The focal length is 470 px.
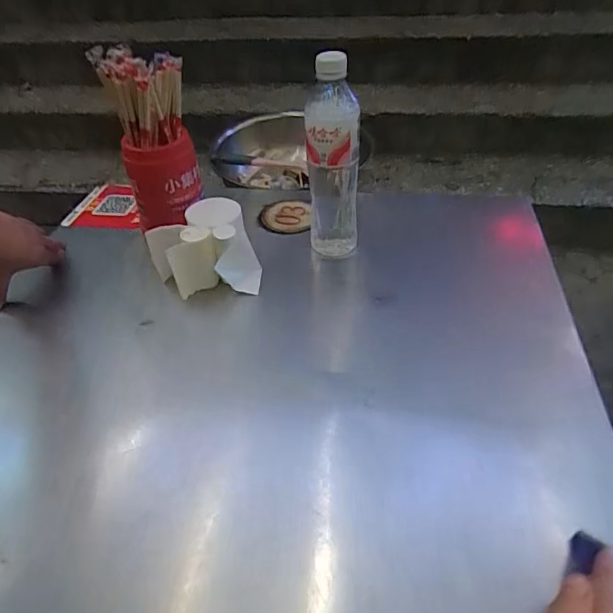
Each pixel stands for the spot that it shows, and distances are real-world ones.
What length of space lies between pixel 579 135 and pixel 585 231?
29.6 cm

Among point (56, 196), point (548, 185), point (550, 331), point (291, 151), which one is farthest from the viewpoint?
point (56, 196)

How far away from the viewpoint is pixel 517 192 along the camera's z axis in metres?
1.34

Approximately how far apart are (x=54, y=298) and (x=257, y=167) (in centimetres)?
66.9

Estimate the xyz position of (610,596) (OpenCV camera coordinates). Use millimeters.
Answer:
(191, 182, 294)

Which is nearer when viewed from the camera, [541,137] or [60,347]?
[60,347]

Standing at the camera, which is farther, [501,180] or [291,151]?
[501,180]

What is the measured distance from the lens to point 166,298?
563 millimetres

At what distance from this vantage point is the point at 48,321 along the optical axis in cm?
54.0

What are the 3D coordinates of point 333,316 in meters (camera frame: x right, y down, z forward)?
(0.030, 0.011, 0.522)

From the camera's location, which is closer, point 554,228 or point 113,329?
point 113,329

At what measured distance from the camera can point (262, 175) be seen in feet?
3.75

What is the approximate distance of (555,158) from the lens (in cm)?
134.1

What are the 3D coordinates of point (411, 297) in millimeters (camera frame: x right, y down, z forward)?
(118, -10, 525)

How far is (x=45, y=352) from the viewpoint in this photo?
524 millimetres

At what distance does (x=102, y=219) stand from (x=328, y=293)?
37.6 cm

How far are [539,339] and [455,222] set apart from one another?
9.03 inches

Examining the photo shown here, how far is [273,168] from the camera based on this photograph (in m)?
1.12

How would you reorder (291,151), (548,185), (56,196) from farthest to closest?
(56,196)
(548,185)
(291,151)

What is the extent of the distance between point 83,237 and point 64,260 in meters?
0.05

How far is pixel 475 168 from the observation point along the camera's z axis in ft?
4.55

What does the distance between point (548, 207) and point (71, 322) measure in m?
1.21

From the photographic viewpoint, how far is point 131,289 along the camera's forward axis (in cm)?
57.5
